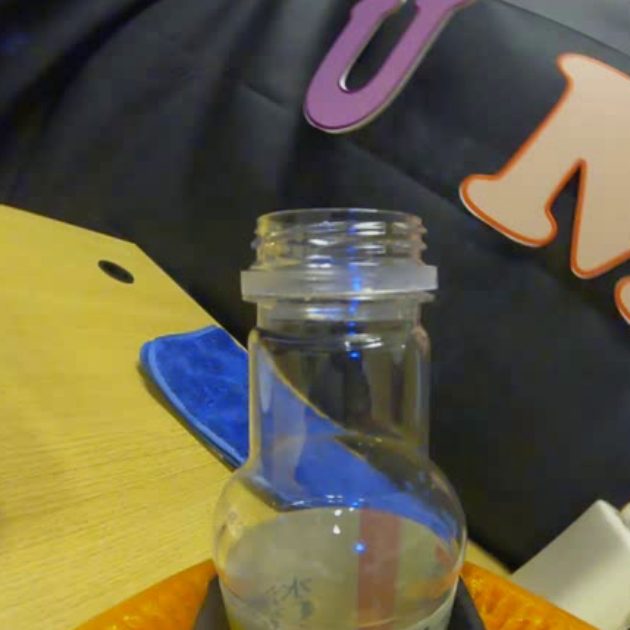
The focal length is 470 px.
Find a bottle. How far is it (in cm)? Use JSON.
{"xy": [337, 505], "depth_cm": 9.5}
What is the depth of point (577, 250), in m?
0.47
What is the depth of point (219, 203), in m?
0.67
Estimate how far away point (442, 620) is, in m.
0.10
